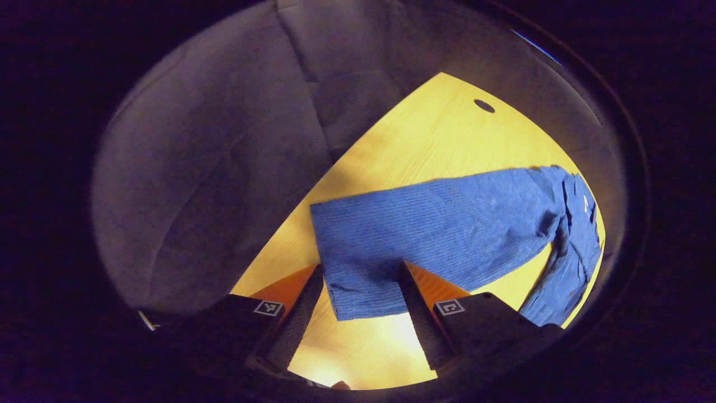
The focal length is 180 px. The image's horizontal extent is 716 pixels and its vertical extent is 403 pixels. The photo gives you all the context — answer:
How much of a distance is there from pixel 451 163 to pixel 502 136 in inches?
6.67

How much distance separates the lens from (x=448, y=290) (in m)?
0.09

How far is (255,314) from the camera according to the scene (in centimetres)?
6.0

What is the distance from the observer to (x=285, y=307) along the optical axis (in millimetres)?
74

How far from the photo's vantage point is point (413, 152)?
8.40 inches

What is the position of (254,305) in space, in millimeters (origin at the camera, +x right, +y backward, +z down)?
(-52, -66, 57)

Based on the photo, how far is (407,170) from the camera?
0.20 meters

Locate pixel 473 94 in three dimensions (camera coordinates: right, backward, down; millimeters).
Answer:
(274, -274, -300)

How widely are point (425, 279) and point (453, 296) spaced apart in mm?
31

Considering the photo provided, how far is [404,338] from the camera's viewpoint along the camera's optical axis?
127mm

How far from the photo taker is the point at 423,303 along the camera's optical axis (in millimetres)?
84

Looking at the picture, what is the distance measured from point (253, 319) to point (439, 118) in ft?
1.11

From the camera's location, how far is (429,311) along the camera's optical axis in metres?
0.07

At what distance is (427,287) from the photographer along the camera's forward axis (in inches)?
3.93

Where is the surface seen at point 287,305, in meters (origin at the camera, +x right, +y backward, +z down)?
(-0.038, -0.076, 0.061)
